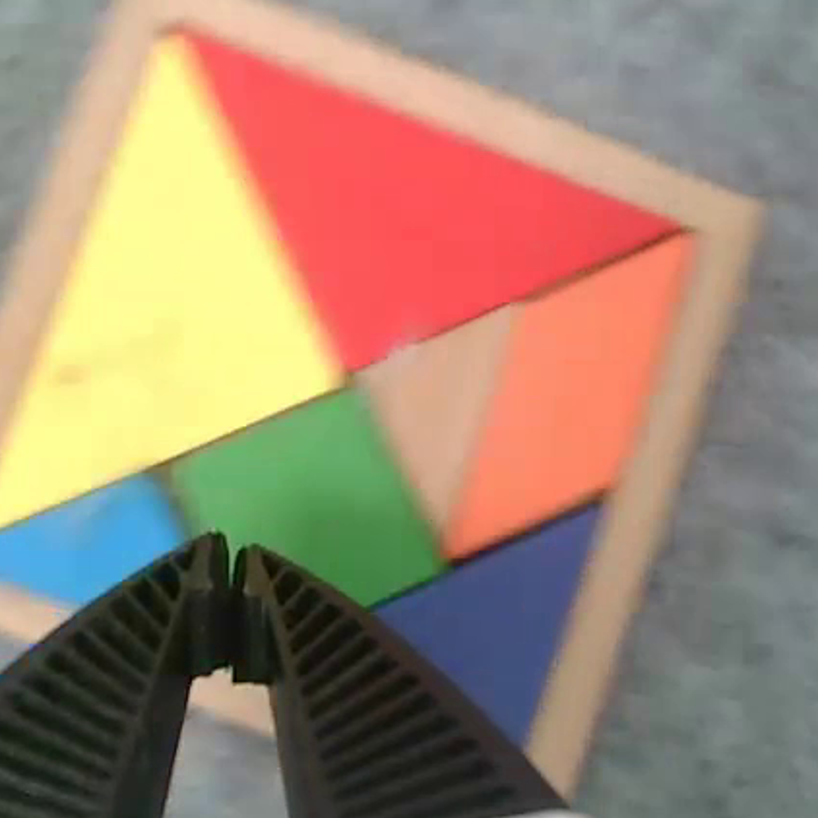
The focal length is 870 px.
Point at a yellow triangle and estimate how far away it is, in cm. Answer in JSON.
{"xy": [152, 338], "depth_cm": 15.7}
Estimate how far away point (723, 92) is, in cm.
17.1
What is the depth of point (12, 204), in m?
0.164
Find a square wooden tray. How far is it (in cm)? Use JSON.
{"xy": [681, 365], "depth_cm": 16.1}
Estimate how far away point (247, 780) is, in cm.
15.6
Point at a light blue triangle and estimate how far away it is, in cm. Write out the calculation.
Pixel: (74, 541)
Edges: (6, 582), (173, 510)
Span in the image = sqrt((173 - 6)**2 + (582 - 510)**2) = 182 px
Real span ~ 3.1 cm
Distance from the camera = focal length * real span / span in the image = 870 * 3.1 / 182 = 14.8 cm
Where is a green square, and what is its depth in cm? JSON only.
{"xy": [309, 495], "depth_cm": 15.4}
